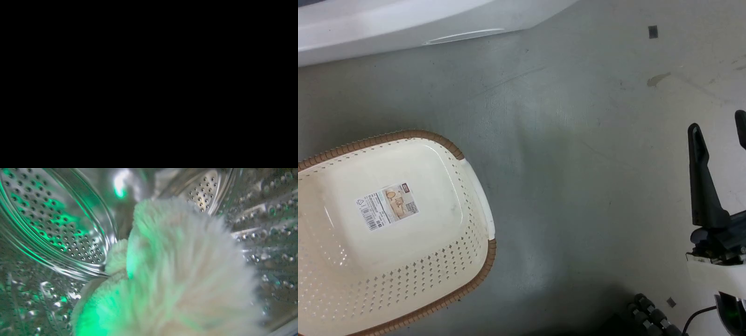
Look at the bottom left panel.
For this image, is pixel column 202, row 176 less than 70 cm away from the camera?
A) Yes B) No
A)
